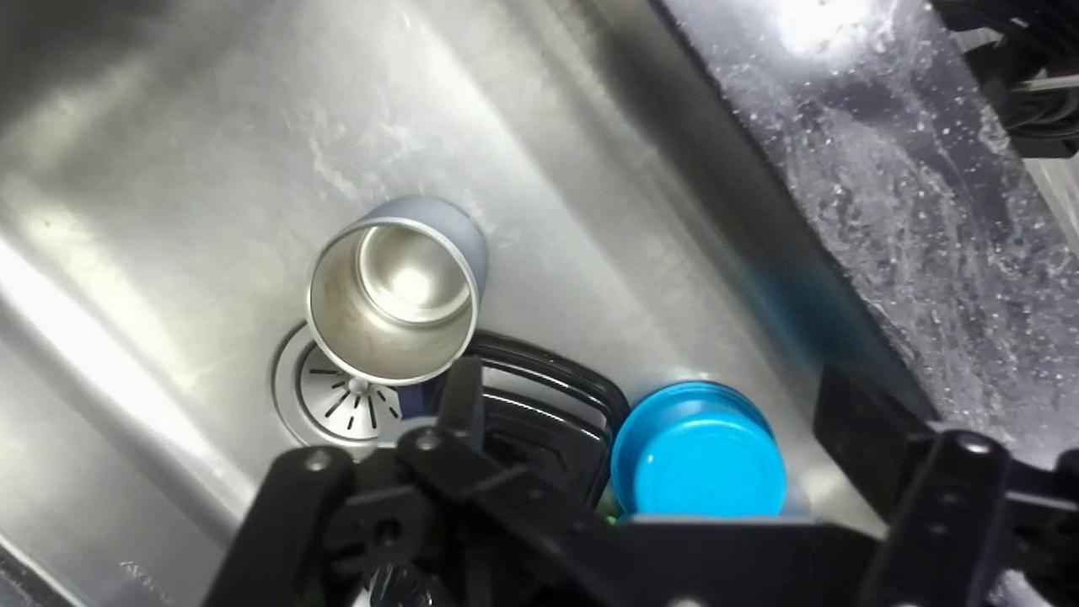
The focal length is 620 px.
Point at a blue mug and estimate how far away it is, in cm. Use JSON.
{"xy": [695, 460], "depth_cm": 39.2}
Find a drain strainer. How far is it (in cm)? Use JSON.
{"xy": [339, 410], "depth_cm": 42.6}
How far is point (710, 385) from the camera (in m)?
0.425
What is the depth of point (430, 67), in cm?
37.5
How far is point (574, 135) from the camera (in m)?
0.387
